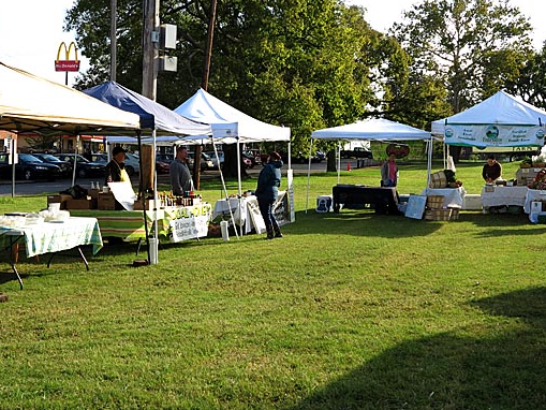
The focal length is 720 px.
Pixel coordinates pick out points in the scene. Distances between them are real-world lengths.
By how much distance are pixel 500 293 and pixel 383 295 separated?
134 centimetres

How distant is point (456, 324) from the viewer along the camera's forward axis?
6910 millimetres

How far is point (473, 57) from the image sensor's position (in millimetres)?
54585

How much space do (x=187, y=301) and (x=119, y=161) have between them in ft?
18.4

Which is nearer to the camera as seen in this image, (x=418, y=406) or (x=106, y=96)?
(x=418, y=406)

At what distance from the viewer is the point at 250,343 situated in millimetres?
6123

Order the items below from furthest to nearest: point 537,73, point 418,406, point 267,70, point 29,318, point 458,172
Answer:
1. point 537,73
2. point 458,172
3. point 267,70
4. point 29,318
5. point 418,406

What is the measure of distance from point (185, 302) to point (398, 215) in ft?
36.4

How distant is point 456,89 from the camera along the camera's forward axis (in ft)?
182

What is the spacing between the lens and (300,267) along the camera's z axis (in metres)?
10.1

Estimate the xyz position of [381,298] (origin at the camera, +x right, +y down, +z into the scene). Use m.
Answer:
(1.19, 1.03, 8.06)

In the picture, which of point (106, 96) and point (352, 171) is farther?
point (352, 171)

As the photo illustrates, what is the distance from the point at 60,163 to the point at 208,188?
43.3 ft

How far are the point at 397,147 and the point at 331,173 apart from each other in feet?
78.1

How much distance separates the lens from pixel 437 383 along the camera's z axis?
519 cm

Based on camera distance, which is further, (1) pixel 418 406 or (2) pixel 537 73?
(2) pixel 537 73

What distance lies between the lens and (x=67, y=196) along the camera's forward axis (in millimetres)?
11691

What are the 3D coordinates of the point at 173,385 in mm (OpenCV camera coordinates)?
(-695, 1258, 5010)

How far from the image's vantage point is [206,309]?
740cm

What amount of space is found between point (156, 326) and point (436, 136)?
1264 centimetres

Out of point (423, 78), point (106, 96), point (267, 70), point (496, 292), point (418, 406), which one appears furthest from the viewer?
point (423, 78)

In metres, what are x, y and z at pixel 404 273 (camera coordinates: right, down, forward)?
(1.74, 0.90, 9.73)

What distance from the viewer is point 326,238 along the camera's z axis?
526 inches
